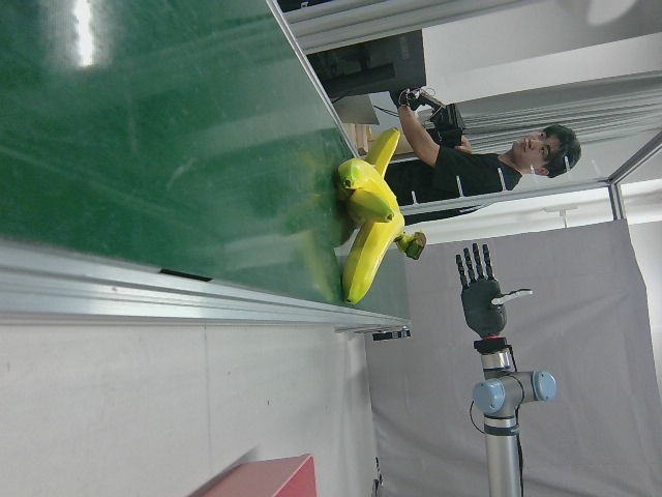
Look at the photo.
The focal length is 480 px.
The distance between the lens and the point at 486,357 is 1290 millimeters.
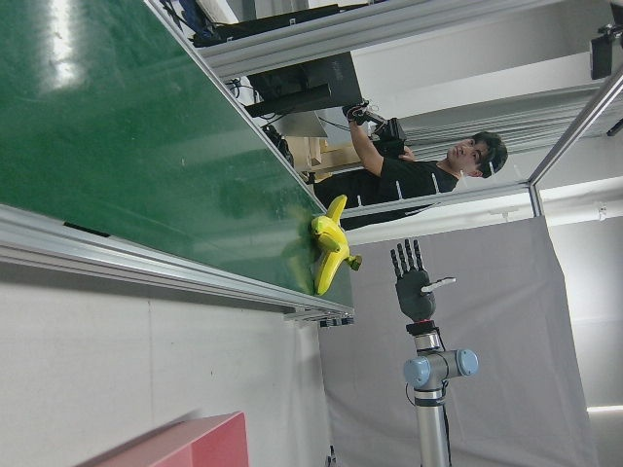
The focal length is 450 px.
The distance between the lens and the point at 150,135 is 416 millimeters.
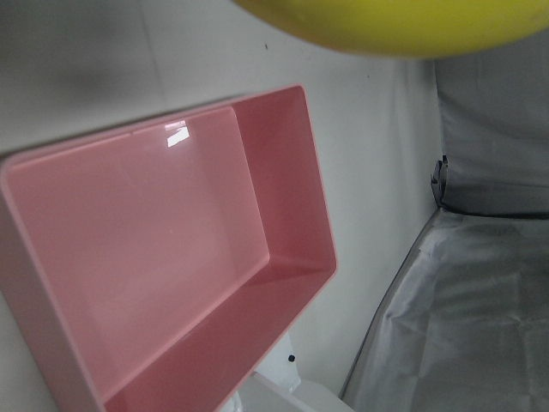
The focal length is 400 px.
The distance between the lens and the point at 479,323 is 754 millimeters.
